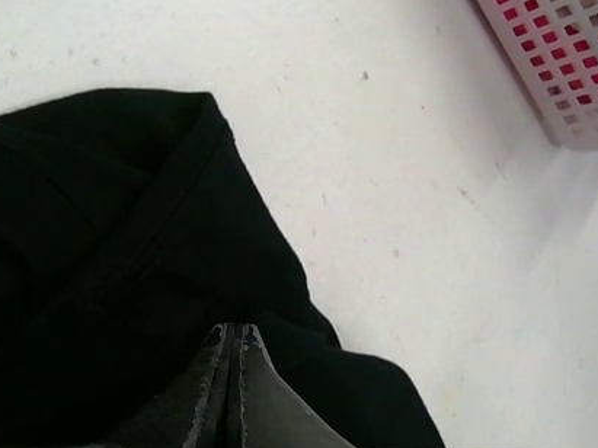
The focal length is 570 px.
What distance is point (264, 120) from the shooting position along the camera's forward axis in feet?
0.733

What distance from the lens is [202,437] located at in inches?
3.06

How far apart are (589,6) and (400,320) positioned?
18.9 cm

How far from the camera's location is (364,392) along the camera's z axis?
0.195 metres

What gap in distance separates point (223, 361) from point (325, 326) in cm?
9.6

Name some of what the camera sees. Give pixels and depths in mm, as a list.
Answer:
- black t-shirt [13,262]: 145 mm

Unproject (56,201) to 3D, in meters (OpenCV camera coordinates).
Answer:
(-0.067, -0.006, 0.154)

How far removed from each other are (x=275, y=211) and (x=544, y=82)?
0.214 m

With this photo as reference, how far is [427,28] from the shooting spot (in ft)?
1.020

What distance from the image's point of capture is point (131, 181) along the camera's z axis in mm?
169

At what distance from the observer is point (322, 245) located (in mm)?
229

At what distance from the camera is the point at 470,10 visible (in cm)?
34.5

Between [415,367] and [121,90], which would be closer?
[121,90]

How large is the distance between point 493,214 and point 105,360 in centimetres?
23.0

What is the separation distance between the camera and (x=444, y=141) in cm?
29.8

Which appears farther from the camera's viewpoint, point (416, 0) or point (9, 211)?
point (416, 0)

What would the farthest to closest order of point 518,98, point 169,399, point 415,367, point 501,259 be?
point 518,98 → point 501,259 → point 415,367 → point 169,399

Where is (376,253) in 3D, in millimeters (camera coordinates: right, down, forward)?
(33, 13, 247)
